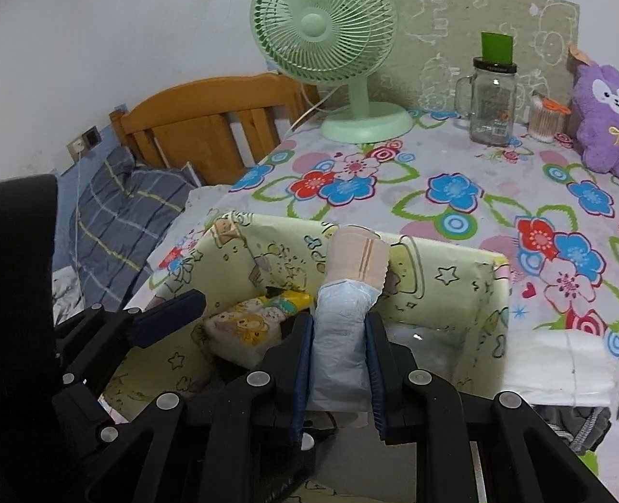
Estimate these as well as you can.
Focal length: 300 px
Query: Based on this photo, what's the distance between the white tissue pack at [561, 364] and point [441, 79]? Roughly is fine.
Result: 0.55 m
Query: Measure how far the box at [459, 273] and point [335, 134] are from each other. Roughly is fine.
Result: 0.40 m
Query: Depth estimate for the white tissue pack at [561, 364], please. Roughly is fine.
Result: 0.12 m
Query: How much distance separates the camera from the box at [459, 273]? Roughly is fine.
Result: 0.15 m
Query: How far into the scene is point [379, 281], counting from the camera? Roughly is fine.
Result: 0.12 m
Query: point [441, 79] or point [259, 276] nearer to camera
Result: Point [259, 276]
